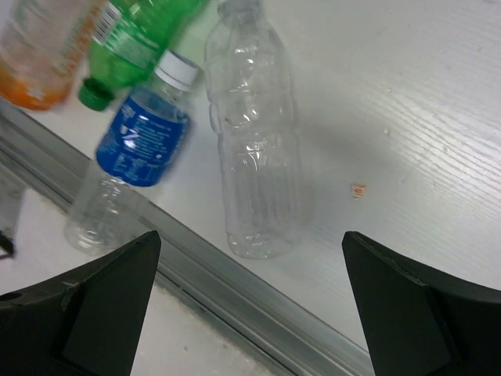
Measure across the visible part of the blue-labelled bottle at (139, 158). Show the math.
Real size ≈ 5.8 cm
Edges: (102, 138), (164, 172)
Apparent size = √((164 - 102)² + (172 - 138)²) = 71 px
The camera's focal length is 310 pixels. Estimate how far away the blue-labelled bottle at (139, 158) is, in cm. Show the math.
Depth = focal length · real size / apparent size = 310 · 5.8 / 71 = 25.3 cm
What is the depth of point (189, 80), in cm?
25.6
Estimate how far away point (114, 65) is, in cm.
26.4
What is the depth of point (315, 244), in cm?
26.9
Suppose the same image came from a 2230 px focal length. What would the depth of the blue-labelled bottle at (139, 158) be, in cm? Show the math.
Depth = focal length · real size / apparent size = 2230 · 5.8 / 71 = 182.2 cm
